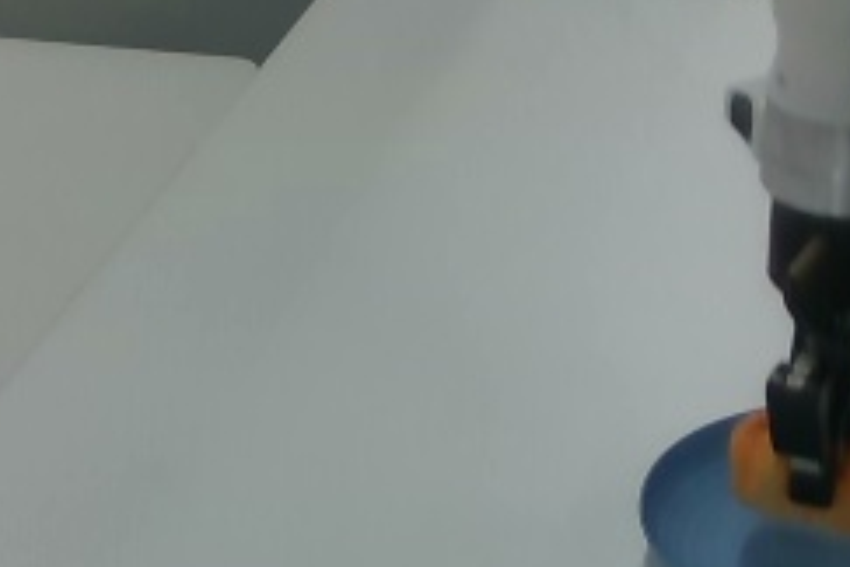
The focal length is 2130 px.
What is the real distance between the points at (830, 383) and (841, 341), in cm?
2.7
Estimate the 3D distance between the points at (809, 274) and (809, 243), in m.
0.017
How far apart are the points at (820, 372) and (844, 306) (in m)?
0.046
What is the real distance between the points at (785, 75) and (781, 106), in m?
0.016
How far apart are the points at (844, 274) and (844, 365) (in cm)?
6.1
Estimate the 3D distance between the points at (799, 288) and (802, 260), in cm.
1.6
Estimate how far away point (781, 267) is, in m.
1.066
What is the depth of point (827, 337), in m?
1.064
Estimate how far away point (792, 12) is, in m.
0.983
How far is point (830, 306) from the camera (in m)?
1.055
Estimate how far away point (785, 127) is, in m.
1.016
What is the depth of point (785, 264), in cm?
106.2
